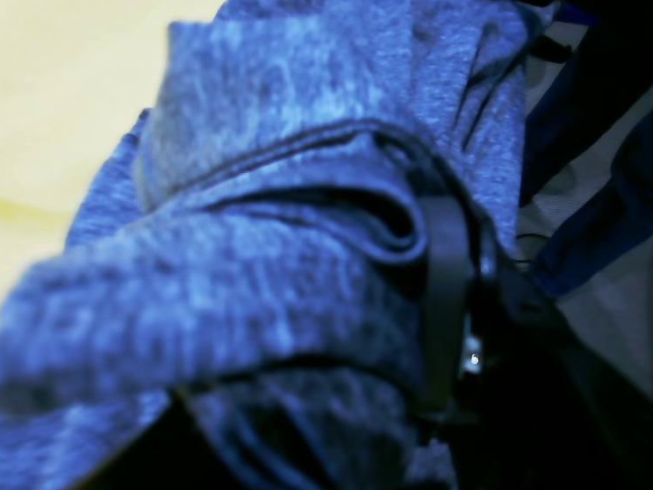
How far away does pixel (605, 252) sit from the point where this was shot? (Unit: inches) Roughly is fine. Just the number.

35

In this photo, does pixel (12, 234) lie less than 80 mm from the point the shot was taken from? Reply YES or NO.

NO.

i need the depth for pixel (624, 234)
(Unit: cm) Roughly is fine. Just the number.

83

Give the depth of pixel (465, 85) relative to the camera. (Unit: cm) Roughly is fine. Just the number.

22

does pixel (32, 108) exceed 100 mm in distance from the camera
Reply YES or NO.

YES.

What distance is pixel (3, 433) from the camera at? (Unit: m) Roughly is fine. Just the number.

0.15

